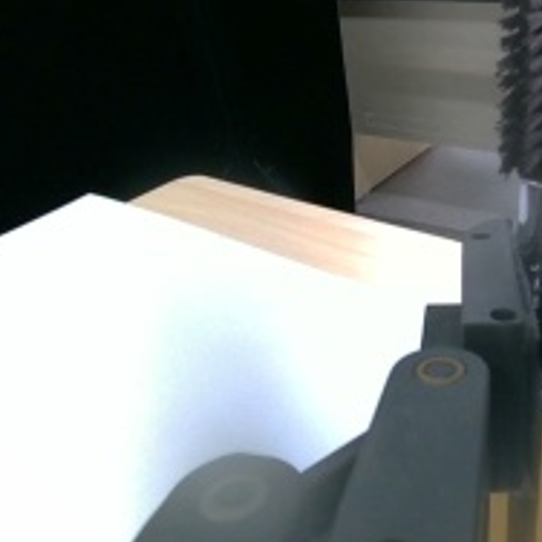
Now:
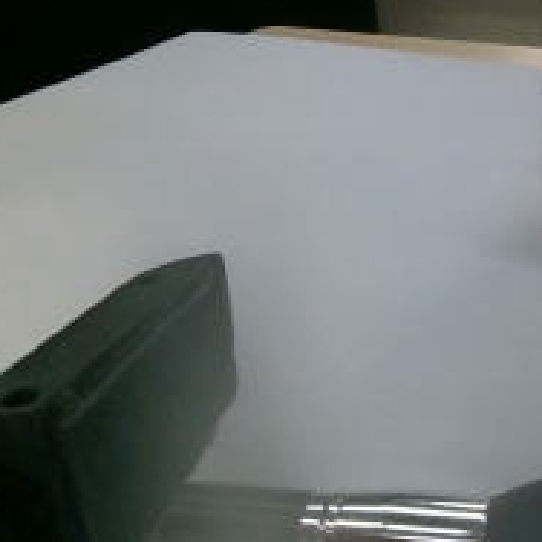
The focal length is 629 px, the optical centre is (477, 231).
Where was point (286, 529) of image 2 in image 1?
out of view
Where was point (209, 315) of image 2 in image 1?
on the gripper
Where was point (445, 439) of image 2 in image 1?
out of view
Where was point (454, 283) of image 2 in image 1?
out of view
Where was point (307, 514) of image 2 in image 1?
out of view
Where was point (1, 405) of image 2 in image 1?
on the gripper
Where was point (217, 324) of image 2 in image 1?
on the gripper
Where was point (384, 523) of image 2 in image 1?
out of view
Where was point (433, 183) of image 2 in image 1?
out of view
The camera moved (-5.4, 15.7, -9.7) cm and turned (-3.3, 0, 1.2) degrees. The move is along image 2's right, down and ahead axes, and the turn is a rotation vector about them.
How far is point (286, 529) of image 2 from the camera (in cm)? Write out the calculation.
Match in image 1: out of view, so can't triangulate
Depth by eye ≈ 17.9 cm
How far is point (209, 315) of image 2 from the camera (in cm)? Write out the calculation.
Match in image 1: it moves with the camera, so can't triangulate
Depth by eye ≈ 8.1 cm
